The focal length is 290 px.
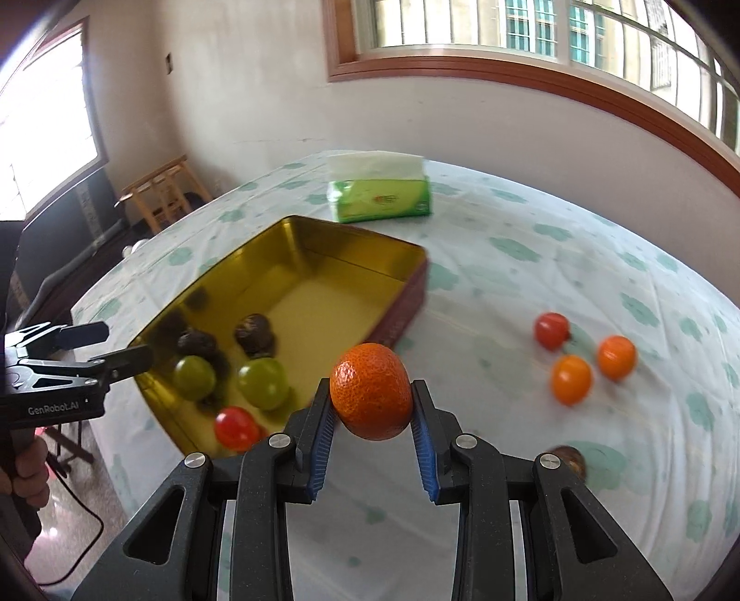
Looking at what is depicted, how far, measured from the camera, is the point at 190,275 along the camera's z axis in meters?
0.327

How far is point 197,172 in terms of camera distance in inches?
75.39

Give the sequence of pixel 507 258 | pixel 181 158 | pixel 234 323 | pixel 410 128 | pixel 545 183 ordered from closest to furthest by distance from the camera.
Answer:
pixel 234 323
pixel 507 258
pixel 545 183
pixel 410 128
pixel 181 158

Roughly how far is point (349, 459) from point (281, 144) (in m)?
1.377

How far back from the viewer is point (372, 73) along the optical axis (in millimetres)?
671

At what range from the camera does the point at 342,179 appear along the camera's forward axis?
34.5 cm

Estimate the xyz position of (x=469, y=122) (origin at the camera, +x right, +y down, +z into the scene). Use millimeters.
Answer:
(274, -530, 627)

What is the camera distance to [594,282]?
26.8 cm

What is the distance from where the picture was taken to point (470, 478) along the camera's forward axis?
6.1 centimetres

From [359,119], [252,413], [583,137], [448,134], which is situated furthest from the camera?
[359,119]

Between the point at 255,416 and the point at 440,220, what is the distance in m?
0.327

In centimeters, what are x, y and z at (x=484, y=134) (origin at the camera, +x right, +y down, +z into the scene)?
(31.1, -49.1, 62.4)

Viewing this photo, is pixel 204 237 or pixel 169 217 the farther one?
pixel 169 217

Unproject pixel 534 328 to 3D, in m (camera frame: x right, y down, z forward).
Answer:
(0.141, 0.013, 0.216)

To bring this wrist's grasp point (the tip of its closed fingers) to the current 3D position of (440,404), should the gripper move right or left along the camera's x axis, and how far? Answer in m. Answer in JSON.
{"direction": "right", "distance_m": 0.048}

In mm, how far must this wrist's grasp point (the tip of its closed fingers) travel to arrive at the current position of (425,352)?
103

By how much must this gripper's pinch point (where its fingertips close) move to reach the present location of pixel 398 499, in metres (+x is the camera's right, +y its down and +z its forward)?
(0.016, 0.077, 0.017)

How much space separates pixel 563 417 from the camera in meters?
0.169

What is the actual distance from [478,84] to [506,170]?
0.260 metres

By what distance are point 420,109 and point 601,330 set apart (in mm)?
785

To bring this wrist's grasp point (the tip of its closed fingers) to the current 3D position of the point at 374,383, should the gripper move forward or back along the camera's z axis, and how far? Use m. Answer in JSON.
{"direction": "back", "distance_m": 0.032}

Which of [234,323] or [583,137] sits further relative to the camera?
[583,137]

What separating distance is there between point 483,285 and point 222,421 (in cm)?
26.0

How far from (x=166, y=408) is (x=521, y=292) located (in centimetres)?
35.4

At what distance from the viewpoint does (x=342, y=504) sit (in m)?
0.146

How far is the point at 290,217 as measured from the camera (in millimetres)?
298
